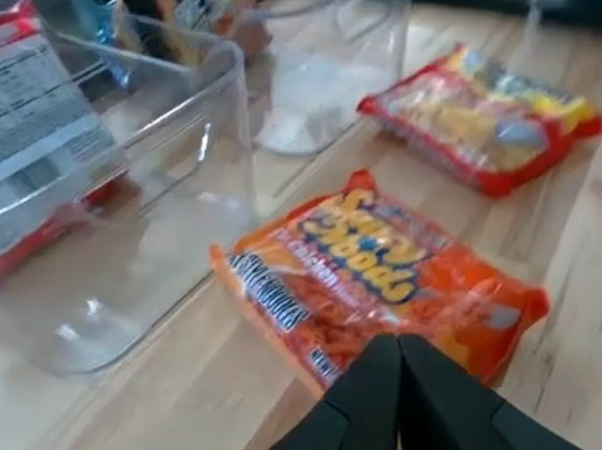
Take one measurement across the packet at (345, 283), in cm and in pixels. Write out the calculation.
Real size ≈ 13.6 cm
Edges: (261, 227), (490, 380)
Size in the image = sqrt((490 - 261)^2 + (380 - 227)^2) = 275 px
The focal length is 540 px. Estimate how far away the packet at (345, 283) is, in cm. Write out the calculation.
Distance from the camera = focal length * real size / size in the image = 540 * 13.6 / 275 = 26.7 cm
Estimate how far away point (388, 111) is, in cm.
37.9
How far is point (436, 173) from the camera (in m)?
0.36
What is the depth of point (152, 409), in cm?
24.7
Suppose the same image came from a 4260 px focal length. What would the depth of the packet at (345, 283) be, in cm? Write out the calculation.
Distance from the camera = focal length * real size / size in the image = 4260 * 13.6 / 275 = 210.7 cm
